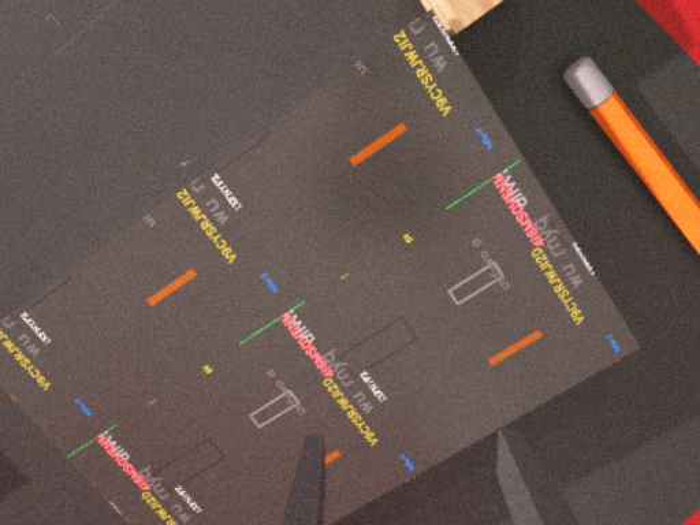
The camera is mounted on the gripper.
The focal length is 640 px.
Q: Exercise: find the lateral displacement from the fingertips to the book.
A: left: 2.1 cm
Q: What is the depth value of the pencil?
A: about 19.8 cm
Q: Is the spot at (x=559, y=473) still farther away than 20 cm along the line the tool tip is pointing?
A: no
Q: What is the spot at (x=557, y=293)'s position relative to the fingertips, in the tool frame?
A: right: 5.0 cm, up: 0.8 cm, forward: 7.3 cm
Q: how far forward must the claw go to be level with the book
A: about 7.4 cm
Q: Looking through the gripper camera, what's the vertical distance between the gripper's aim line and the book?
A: up: 0.3 cm
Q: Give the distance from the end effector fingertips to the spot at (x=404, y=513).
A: about 14.3 cm
